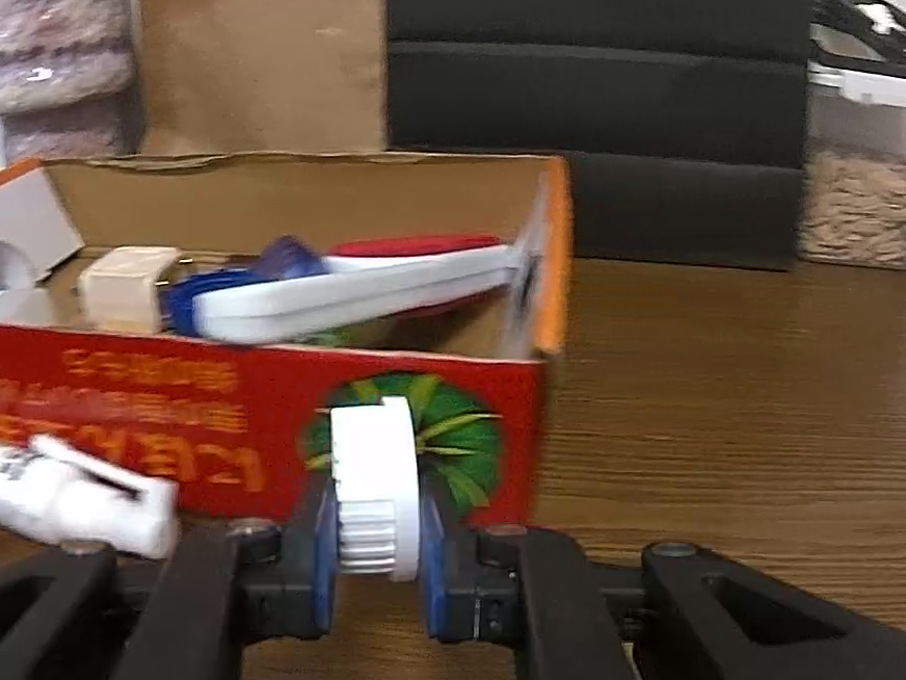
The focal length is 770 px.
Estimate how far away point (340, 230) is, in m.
0.438
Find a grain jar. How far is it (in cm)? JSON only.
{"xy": [870, 175], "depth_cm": 40.1}
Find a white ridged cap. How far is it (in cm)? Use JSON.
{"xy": [369, 485], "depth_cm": 12.8}
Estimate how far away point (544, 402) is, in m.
0.205
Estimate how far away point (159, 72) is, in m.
0.549
